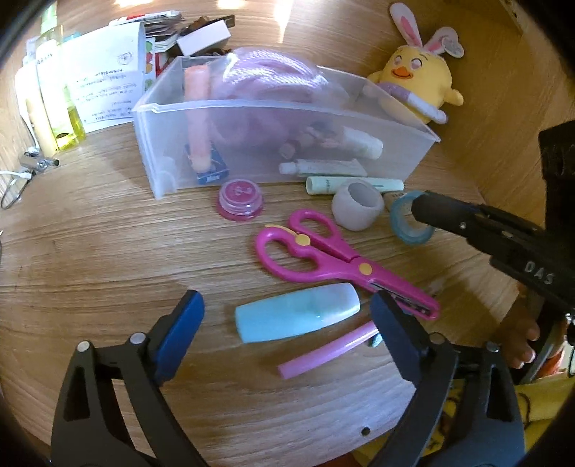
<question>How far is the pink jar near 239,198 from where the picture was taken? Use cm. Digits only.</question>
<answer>14.9</answer>
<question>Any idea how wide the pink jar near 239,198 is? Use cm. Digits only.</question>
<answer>3.2</answer>
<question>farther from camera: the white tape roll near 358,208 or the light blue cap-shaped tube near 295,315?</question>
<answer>white tape roll</answer>
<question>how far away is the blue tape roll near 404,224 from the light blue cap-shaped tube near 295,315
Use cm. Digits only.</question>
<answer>10.4</answer>
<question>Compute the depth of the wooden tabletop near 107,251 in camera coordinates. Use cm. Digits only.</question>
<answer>11.7</answer>
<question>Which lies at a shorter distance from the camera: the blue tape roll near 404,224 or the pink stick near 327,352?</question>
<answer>pink stick</answer>
